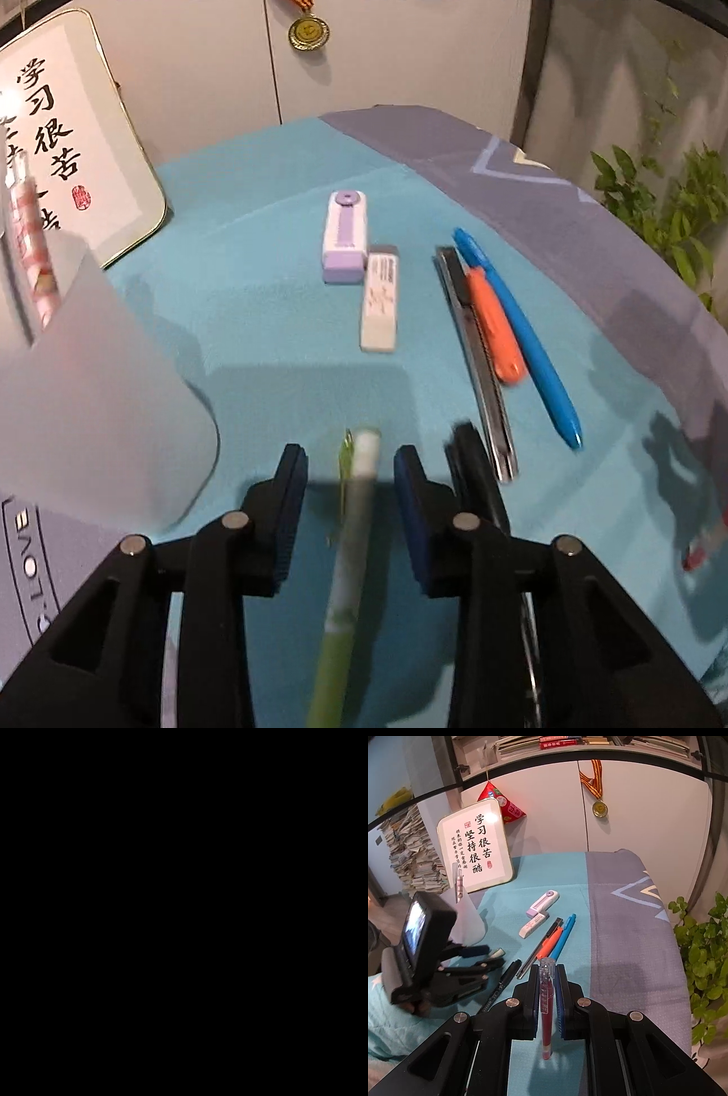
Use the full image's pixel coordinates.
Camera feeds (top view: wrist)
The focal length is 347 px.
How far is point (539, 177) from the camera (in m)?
0.250
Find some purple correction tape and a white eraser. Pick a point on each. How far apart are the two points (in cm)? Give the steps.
Purple correction tape: at (346, 242), depth ≈ 17.4 cm
White eraser: at (379, 305), depth ≈ 15.6 cm
Offset in the image plane ≈ 4.1 cm
Depth offset = 17.4 - 15.6 = 1.8 cm
Straight-line distance = √(offset in the image plane² + depth offset²) = √(4.1² + 1.8²) = 4.5 cm
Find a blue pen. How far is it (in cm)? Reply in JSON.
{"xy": [526, 333], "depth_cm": 14.9}
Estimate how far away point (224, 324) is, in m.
0.165
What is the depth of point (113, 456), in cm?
7.3
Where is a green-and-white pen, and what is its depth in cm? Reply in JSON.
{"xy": [351, 542], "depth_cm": 11.1}
